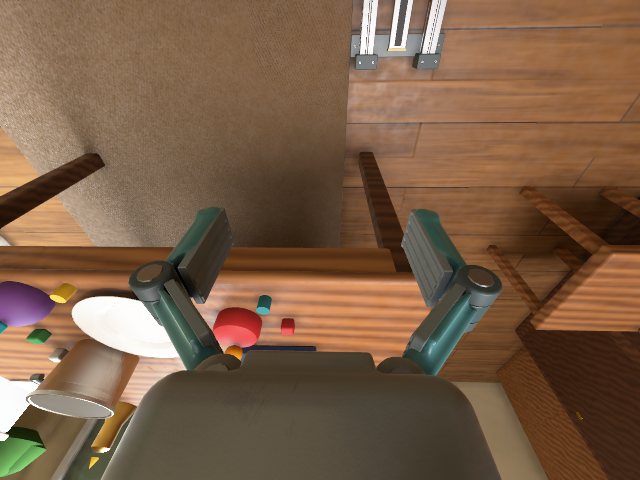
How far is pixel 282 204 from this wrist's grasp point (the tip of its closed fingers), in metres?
1.097

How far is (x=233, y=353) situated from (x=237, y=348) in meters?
0.012

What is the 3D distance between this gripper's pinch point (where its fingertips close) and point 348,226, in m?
1.176

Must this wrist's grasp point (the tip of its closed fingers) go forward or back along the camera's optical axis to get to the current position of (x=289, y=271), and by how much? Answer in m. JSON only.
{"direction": "forward", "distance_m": 0.349}

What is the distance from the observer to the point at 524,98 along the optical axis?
2.970 ft

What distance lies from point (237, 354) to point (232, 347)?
18 mm

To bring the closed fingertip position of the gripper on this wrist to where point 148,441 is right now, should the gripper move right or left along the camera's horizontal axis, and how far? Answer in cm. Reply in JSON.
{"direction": "left", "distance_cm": 2.9}

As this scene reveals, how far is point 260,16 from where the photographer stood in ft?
2.515

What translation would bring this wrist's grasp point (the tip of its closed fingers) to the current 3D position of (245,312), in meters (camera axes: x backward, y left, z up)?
(-0.384, 0.156, -0.161)

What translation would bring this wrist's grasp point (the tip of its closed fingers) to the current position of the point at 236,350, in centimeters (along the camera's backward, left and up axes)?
(-36.9, 17.0, -23.5)

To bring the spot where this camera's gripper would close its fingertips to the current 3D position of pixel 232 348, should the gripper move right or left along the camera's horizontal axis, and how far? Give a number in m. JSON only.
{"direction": "left", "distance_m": 0.179}

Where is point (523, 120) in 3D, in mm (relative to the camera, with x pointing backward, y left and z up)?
(-953, -787, 462)

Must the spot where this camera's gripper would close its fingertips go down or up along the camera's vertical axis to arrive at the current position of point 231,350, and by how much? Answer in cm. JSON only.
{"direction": "down", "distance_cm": 23.4}

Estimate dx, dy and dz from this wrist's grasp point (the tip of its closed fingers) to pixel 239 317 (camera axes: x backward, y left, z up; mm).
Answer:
(-371, 165, -168)

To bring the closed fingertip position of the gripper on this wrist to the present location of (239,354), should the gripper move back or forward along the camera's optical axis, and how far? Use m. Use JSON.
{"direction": "forward", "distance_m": 0.370}

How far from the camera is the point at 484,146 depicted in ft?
3.345

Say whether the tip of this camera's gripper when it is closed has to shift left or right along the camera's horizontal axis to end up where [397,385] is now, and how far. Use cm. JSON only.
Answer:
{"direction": "right", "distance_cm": 1.8}

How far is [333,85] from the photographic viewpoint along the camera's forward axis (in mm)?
880

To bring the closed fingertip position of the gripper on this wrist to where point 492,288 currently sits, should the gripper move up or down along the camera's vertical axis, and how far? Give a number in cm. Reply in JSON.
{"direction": "down", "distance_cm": 2.5}

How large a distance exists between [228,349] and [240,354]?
0.087 feet
